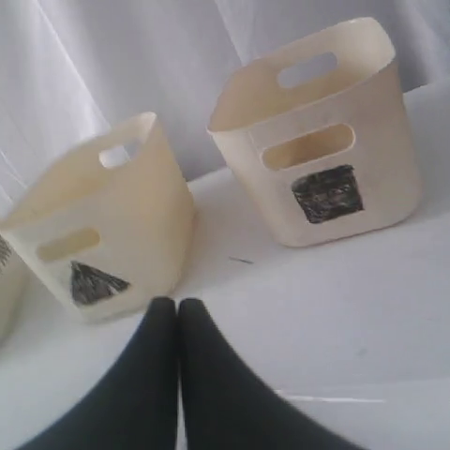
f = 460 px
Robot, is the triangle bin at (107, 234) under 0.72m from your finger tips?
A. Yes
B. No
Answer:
A.
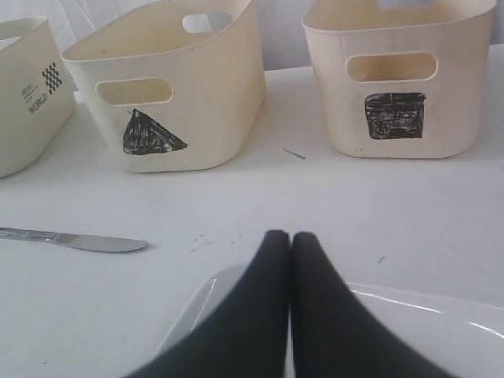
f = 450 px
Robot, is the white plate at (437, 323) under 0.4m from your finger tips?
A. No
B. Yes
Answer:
B.
